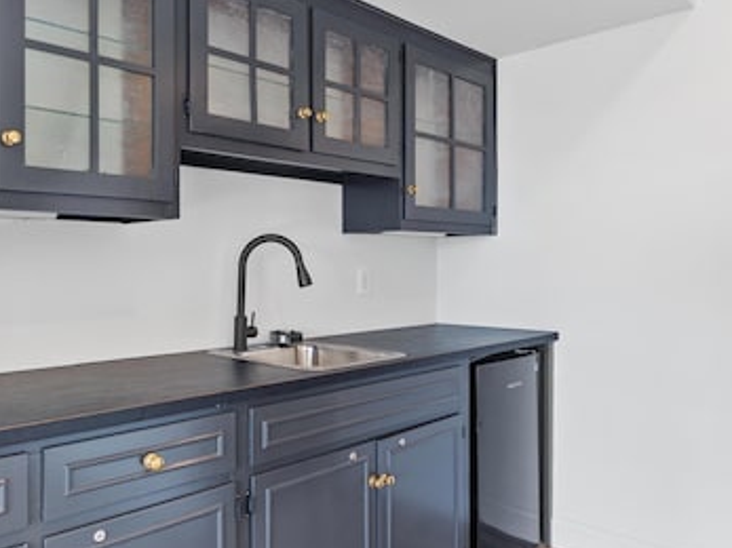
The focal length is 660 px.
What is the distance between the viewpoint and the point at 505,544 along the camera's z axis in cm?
262

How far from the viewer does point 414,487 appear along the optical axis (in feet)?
7.08

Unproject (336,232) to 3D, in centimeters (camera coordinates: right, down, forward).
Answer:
(-13, -17, 276)

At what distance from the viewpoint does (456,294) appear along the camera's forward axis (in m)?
3.26

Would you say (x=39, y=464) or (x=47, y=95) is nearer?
(x=39, y=464)

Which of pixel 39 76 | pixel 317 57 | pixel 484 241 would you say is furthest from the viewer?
pixel 484 241

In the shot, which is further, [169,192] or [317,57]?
[317,57]

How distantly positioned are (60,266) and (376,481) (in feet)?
3.68

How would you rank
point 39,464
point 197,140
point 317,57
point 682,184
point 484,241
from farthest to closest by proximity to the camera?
point 484,241, point 682,184, point 317,57, point 197,140, point 39,464

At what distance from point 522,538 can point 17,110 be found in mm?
2407

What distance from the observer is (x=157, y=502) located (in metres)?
1.42

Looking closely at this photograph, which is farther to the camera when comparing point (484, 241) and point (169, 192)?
point (484, 241)

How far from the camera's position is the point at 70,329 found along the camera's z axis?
1.85 meters

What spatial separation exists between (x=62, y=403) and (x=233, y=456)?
42cm

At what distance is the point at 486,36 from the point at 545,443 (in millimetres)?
1757

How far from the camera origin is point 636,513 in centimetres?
274

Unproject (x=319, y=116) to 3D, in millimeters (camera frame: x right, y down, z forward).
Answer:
(-160, -526, 2198)

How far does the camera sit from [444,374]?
2.28 meters

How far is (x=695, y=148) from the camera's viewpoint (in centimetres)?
258

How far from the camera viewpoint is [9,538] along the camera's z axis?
1.19m

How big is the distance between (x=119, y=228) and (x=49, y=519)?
968mm

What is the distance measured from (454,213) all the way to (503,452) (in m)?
0.98

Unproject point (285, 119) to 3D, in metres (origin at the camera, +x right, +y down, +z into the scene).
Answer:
(-0.26, -0.50, 2.10)
